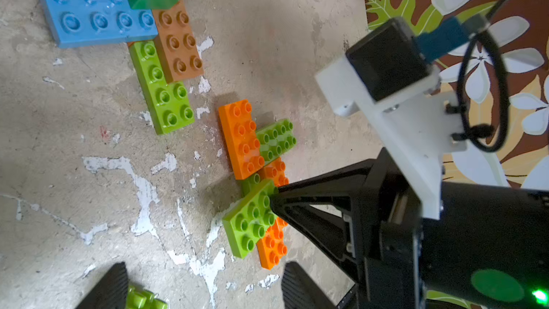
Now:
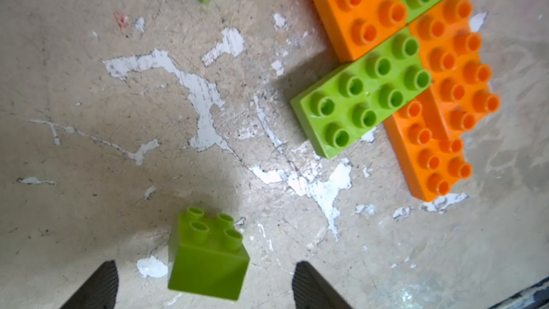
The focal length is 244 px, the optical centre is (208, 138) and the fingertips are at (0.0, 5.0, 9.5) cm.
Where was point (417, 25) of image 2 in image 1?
[266, 169]
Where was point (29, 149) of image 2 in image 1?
out of view
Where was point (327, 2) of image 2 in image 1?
[234, 149]
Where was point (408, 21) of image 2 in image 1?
[263, 165]
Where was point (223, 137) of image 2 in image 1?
[154, 226]
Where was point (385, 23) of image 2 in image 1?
[255, 164]
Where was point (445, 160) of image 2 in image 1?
[276, 243]
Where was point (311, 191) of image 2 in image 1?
[202, 271]
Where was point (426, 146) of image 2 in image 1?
[269, 234]
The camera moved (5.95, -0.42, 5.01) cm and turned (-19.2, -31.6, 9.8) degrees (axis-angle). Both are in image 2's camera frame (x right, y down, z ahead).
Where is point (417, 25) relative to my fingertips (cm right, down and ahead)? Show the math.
Same point in image 1: (266, 169)
Lens distortion: small, but non-square pixels can throw off triangulation
Depth ≈ 11.9 cm
Right of the camera ≈ 10.2 cm
Down from the camera ≈ -5.1 cm
Offset = (right, down, depth) − fingertips = (10.2, -5.1, 11.9) − (0.0, 5.0, 9.5) = (10.2, -10.1, 2.4) cm
Would closing now pinch that exact spot? no
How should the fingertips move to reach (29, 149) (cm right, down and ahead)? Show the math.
Same point in image 1: out of view, so can't triangulate
Depth ≈ 11.4 cm
Right of the camera = (x − centre x) × depth ÷ focal length = (29 − 208) × 11.4 ÷ 244 = -8.4 cm
Down from the camera = (y − centre y) × depth ÷ focal length = (149 − 138) × 11.4 ÷ 244 = 0.5 cm
Offset = (right, down, depth) − fingertips = (-8.4, 0.5, 11.4) − (0.0, 5.0, 9.5) = (-8.4, -4.5, 1.9) cm
Would closing now pinch that exact spot? no
